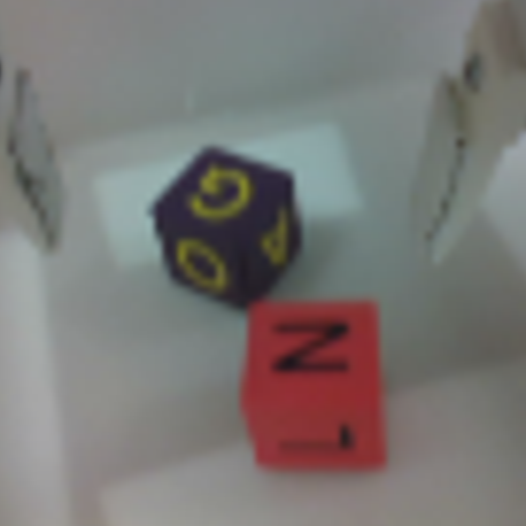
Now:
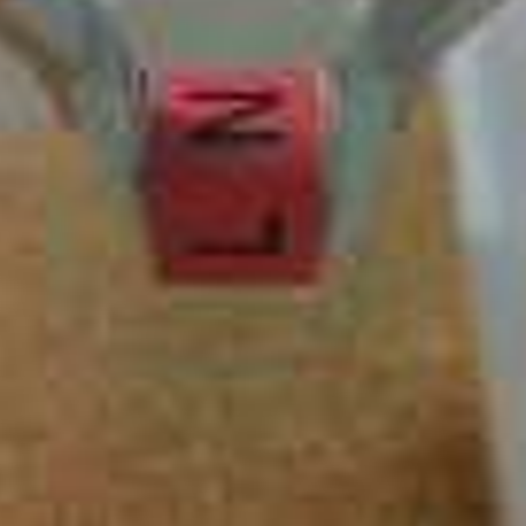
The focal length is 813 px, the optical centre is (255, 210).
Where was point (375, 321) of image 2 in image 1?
out of view
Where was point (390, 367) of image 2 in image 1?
out of view
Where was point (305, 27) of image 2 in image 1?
out of view
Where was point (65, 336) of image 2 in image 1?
out of view
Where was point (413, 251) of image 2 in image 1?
out of view
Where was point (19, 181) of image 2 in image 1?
out of view
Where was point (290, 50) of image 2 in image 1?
out of view
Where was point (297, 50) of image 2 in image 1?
out of view
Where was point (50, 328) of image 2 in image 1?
out of view
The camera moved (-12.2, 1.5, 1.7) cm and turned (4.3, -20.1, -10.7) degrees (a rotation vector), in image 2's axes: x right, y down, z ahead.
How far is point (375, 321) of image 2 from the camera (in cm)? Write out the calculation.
Match in image 1: out of view, so can't triangulate
Estimated depth ~ 28.4 cm
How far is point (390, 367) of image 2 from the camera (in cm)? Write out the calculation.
Match in image 1: out of view, so can't triangulate
Estimated depth ~ 26.8 cm
